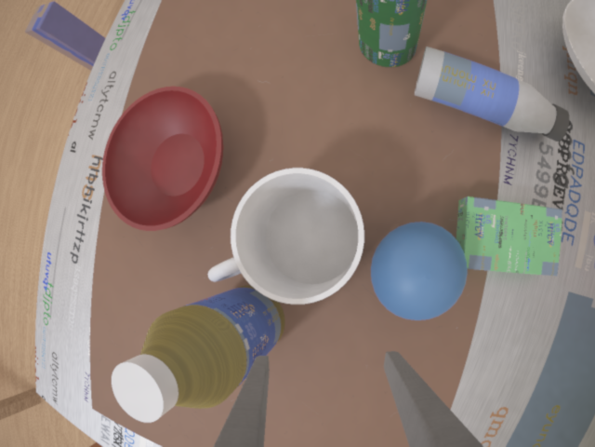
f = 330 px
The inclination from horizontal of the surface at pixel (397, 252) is 43°.
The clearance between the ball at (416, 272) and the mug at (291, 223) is 9 mm.
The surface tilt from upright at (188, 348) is 29°.
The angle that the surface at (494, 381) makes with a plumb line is 90°.
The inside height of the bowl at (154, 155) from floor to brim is 37 mm.
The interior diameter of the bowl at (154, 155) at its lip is 121 mm.
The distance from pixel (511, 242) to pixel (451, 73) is 136 mm.
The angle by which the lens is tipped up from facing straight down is 12°.
